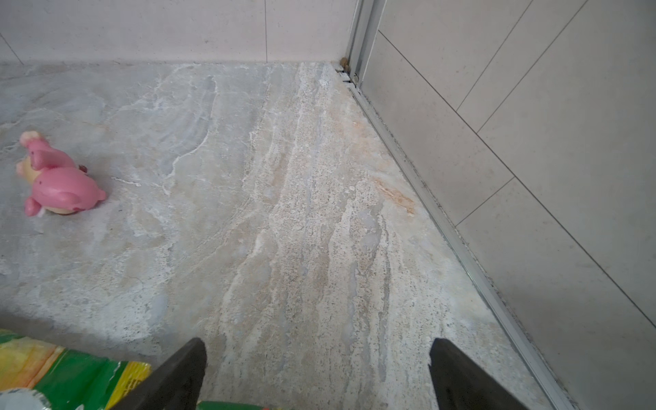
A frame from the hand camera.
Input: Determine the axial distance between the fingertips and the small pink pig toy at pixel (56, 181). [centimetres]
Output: 9.4
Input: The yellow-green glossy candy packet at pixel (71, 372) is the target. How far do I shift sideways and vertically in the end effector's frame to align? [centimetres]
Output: left 13.8, down 4.1
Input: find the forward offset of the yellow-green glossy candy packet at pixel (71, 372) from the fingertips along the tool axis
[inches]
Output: 0.5
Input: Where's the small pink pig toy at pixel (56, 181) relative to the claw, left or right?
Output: left
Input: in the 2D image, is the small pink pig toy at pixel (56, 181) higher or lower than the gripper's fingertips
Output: higher
